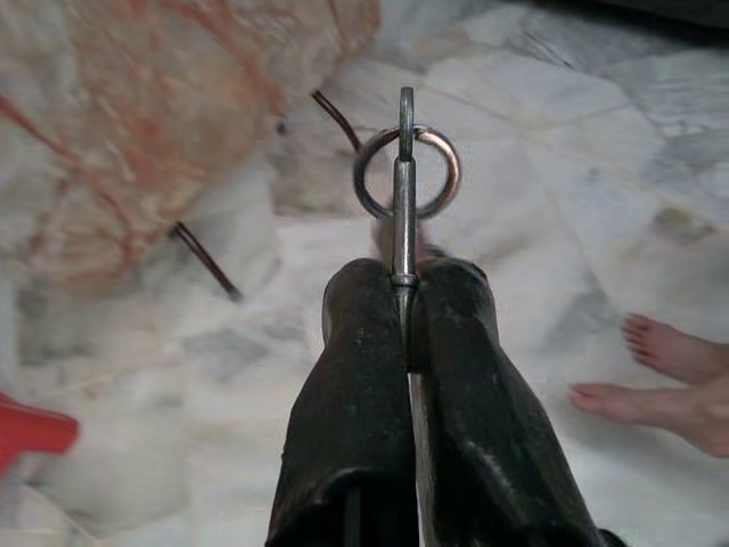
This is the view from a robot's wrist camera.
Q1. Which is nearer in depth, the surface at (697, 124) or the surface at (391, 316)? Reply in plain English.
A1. Pretty sure it's the surface at (391, 316).

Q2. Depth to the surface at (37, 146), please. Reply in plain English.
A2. About 0.617 m.

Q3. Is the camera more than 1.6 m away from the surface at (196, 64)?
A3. no

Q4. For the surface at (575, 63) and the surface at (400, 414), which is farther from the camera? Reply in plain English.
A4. The surface at (575, 63), by depth.

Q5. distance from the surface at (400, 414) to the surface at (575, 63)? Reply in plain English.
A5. The distance is about 1.465 m.

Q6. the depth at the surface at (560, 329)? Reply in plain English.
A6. Roughly 0.902 m.

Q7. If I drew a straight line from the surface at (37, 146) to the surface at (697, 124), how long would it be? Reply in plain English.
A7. Best guess: 1.347 m.

